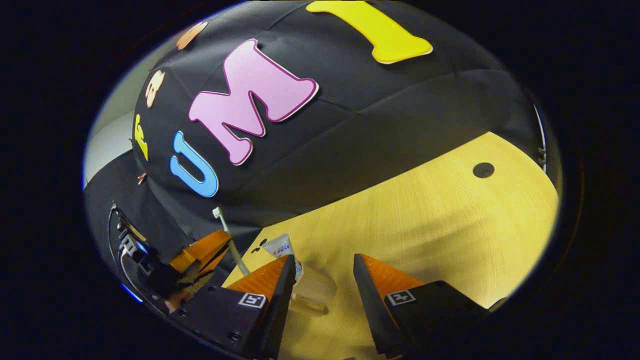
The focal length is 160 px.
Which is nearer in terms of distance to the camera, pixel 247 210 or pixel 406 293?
pixel 406 293

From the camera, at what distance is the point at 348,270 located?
10.74 inches

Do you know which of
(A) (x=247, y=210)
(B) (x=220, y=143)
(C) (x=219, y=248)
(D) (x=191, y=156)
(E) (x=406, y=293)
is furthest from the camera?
(A) (x=247, y=210)

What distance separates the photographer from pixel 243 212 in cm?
70.3

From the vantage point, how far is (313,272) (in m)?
0.243

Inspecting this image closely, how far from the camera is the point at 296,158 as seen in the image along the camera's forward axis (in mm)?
447

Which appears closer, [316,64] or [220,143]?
[316,64]

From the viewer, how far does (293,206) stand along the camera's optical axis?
2.029 ft

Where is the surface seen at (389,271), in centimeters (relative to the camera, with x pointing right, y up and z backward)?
(5.4, -7.7, -10.0)

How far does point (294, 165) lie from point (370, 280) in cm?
41.5

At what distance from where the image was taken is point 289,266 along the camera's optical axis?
11.7 cm

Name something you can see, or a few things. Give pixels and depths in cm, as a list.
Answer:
- cup [311,291]: 20.8 cm
- toothpaste [281,247]: 25.1 cm
- desktop [430,224]: 23.3 cm

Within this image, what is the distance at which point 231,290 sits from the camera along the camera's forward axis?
66 millimetres

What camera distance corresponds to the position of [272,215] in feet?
2.300

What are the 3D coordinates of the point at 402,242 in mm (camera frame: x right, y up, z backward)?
(148, -121, -248)

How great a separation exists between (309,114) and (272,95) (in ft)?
0.366

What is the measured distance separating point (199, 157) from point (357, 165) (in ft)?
1.888

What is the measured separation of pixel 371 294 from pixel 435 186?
12.80 inches
